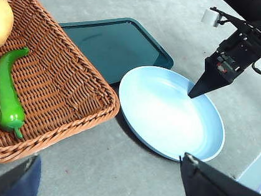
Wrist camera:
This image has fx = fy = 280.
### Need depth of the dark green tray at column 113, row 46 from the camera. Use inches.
23 in

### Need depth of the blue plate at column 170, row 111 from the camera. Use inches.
20 in

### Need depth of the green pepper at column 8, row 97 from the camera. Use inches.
13 in

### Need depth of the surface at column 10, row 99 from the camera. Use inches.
13 in

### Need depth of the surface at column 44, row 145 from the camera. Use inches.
12 in

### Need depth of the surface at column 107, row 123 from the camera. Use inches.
17 in

